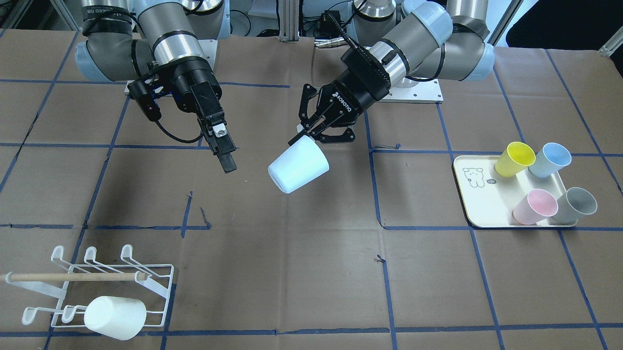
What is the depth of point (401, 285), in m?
0.797
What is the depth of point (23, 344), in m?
0.697
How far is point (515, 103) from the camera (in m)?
1.099
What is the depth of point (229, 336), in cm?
72.6
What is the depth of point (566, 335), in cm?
76.3
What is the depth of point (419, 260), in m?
0.831
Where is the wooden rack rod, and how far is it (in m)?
(136, 275), 0.607 m
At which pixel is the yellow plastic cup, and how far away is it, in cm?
(519, 156), 93.8 cm
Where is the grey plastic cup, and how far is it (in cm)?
(577, 201), 87.6 cm
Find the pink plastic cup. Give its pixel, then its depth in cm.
(539, 205), 87.6 cm
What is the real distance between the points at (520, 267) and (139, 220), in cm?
94.9
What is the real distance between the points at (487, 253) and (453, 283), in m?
0.125
